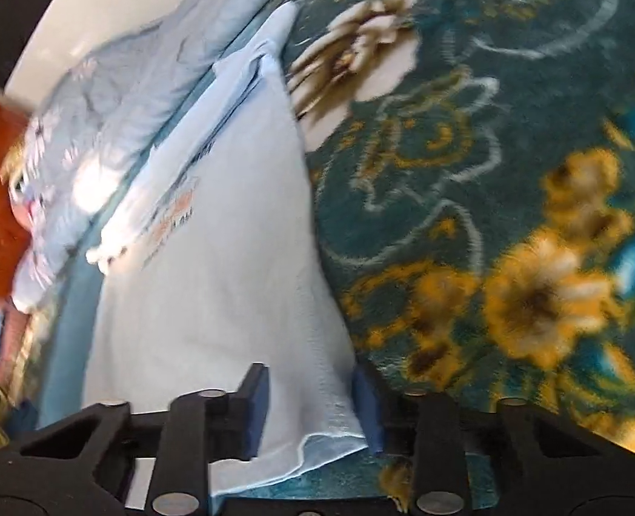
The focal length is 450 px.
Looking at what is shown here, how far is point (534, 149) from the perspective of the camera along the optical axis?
5.82 inches

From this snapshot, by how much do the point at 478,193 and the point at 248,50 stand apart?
1.332 feet

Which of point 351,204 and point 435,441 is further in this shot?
point 351,204

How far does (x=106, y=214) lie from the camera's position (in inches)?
29.80

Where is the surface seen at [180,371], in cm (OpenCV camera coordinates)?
(-8.4, 7.0, 26.3)

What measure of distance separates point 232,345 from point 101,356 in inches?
9.22

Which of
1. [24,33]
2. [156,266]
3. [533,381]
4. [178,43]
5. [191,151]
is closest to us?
[533,381]

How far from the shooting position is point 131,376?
1.037 ft

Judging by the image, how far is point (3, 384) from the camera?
0.839m

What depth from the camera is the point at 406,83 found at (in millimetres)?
221

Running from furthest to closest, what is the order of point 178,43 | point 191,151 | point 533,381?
point 178,43 > point 191,151 > point 533,381

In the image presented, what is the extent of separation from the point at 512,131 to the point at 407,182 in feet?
0.169

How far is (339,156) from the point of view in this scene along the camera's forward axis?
239mm

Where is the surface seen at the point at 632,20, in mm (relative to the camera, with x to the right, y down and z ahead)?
(126, -95, 130)

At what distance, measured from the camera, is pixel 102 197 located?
0.784 metres

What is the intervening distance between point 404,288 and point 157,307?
22.9cm

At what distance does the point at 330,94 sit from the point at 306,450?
0.219m

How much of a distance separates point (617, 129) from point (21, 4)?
7.515 ft

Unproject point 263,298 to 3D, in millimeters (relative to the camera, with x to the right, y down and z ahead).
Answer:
(-28, 21, 230)

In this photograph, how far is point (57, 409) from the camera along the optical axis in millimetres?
477

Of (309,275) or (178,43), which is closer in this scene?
(309,275)

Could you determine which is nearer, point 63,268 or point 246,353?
point 246,353

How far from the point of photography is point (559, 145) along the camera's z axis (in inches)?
5.53
